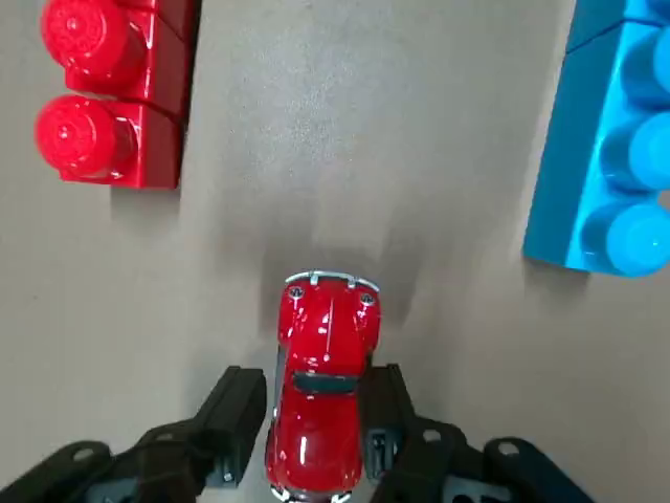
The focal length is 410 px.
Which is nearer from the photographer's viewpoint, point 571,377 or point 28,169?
point 28,169

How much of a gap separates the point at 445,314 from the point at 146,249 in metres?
0.15

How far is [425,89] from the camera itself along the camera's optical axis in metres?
0.18

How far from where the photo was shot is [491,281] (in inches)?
7.83

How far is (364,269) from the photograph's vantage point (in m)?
0.20

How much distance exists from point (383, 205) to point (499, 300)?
0.246 feet

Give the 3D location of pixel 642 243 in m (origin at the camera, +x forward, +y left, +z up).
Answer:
(0.142, -0.108, 0.004)

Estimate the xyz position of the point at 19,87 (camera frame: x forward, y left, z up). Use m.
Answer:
(0.179, 0.142, 0.075)

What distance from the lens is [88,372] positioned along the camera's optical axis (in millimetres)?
199

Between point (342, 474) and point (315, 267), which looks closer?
point (342, 474)

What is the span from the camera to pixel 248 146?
18.6 centimetres

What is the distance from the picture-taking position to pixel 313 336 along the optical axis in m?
0.15

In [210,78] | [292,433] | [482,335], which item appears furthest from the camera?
[482,335]

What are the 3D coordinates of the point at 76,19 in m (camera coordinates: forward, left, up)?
(0.127, 0.082, 0.075)

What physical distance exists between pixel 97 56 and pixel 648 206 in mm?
193

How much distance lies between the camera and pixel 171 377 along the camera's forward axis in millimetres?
200

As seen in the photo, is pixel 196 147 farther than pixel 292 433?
Yes

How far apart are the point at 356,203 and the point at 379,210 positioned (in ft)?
0.04

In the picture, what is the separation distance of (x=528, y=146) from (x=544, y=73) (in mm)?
33

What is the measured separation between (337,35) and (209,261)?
0.391 feet

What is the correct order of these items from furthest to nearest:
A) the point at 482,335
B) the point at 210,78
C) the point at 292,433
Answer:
the point at 482,335 → the point at 210,78 → the point at 292,433

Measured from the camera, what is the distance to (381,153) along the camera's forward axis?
18.8cm

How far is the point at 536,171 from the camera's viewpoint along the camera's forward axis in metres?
0.19
